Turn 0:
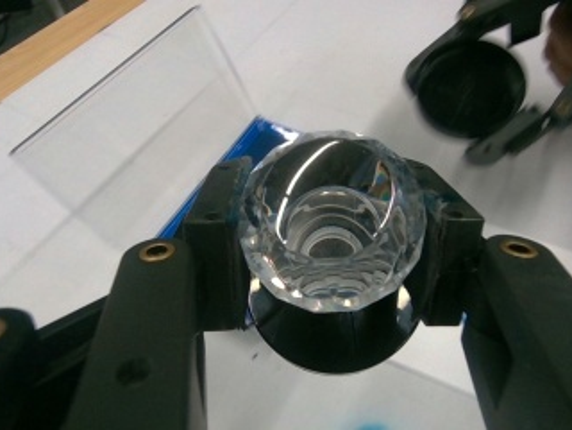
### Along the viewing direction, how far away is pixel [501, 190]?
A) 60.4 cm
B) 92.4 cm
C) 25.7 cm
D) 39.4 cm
C

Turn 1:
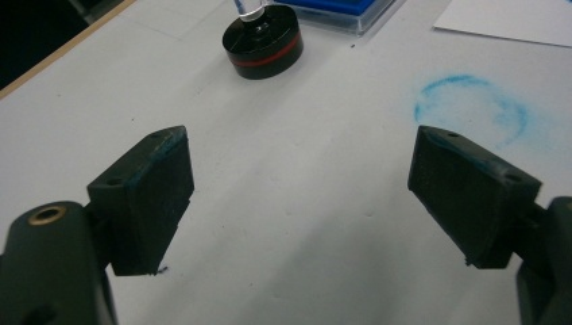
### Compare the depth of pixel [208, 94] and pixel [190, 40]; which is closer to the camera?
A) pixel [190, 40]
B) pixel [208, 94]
B

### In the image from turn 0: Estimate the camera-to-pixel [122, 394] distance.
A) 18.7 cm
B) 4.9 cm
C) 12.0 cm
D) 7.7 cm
B

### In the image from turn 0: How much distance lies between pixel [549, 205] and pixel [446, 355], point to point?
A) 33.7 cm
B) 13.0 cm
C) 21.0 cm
B

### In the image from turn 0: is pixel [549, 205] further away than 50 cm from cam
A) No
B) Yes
A

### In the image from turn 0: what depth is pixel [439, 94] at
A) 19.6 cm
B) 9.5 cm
A

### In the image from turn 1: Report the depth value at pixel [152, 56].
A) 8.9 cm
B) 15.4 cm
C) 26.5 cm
C

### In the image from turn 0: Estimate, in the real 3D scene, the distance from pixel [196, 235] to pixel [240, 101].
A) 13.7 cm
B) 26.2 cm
B

